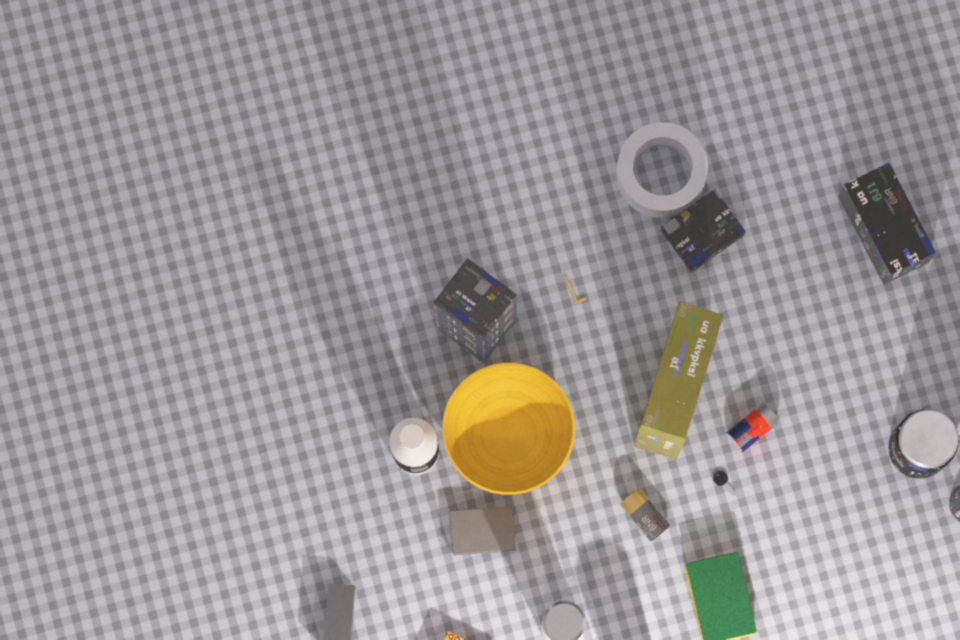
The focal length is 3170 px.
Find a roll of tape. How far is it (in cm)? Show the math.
Pixel: (670, 139)
Edges: (662, 122), (662, 217)
Size in the image = 217 - 122 = 95 px
Physical size ~ 12.1 cm
Distance = focal length * physical size / size in the image = 3170 * 12.1 / 95 = 403.8 cm
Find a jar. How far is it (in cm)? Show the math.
Pixel: (923, 443)
Edges: (901, 421), (945, 465)
Size in the image = sqrt((945 - 901)**2 + (465 - 421)**2) = 62 px
Physical size ~ 7.5 cm
Distance = focal length * physical size / size in the image = 3170 * 7.5 / 62 = 383.5 cm
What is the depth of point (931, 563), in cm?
396.9
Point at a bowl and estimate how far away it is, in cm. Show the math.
Pixel: (508, 428)
Edges: (443, 429), (574, 429)
Size in the image = 574 - 443 = 131 px
Physical size ~ 16.4 cm
Distance = focal length * physical size / size in the image = 3170 * 16.4 / 131 = 396.9 cm
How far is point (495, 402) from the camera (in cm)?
400.1
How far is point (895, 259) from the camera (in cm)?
395.1
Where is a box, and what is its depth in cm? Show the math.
Pixel: (886, 223)
Edges: (861, 176), (911, 271)
Size in the image = sqrt((911 - 861)**2 + (271 - 176)**2) = 107 px
Physical size ~ 13.4 cm
Distance = focal length * physical size / size in the image = 3170 * 13.4 / 107 = 397.0 cm
